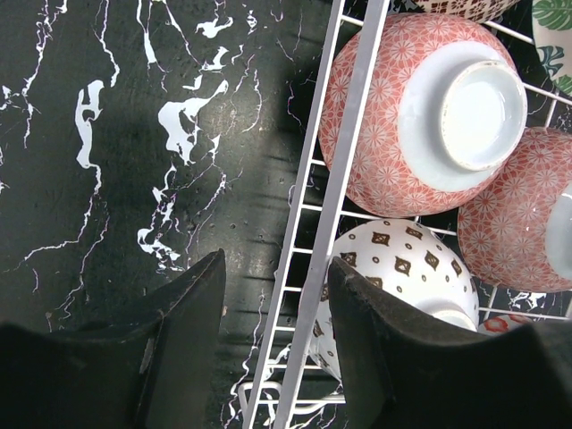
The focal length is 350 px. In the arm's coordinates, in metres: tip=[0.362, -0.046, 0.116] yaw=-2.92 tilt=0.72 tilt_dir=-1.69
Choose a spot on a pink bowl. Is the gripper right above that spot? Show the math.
Pink bowl: pixel (515, 228)
Spot straight below the gripper: (237, 216)
Gap right in the picture ≈ 0.152 m
Gap up in the picture ≈ 0.001 m
Picture right, in the arm's axes = (cos(yaw), sin(yaw)) = (cos(-2.92), sin(-2.92)) = (-0.976, -0.220)
Picture up, in the arm's axes = (-sin(yaw), cos(yaw)) = (0.220, -0.976)
Move = gap right * picture right + gap up * picture up = 0.152 * (-0.976, -0.220) + 0.001 * (0.220, -0.976) = (-0.148, -0.034) m
Target = tip + move = (0.362, -0.046) + (-0.148, -0.034) = (0.214, -0.080) m
Length of the move = sqrt((-0.148)^2 + (-0.034)^2) = 0.152 m
Lined up (within 0.02 m)? 0.152 >= 0.02, so no
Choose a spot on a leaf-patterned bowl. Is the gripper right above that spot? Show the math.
Leaf-patterned bowl: pixel (549, 30)
Spot straight below the gripper: (237, 216)
Gap right in the picture ≈ 0.185 m
Gap up in the picture ≈ 0.118 m
Picture right, in the arm's axes = (cos(yaw), sin(yaw)) = (cos(-2.92), sin(-2.92)) = (-0.976, -0.220)
Picture up, in the arm's axes = (-sin(yaw), cos(yaw)) = (0.220, -0.976)
Move = gap right * picture right + gap up * picture up = 0.185 * (-0.976, -0.220) + 0.118 * (0.220, -0.976) = (-0.155, -0.156) m
Target = tip + move = (0.362, -0.046) + (-0.155, -0.156) = (0.207, -0.202) m
Length of the move = sqrt((-0.155)^2 + (-0.156)^2) = 0.220 m
Lined up (within 0.02 m)? 0.220 >= 0.02, so no
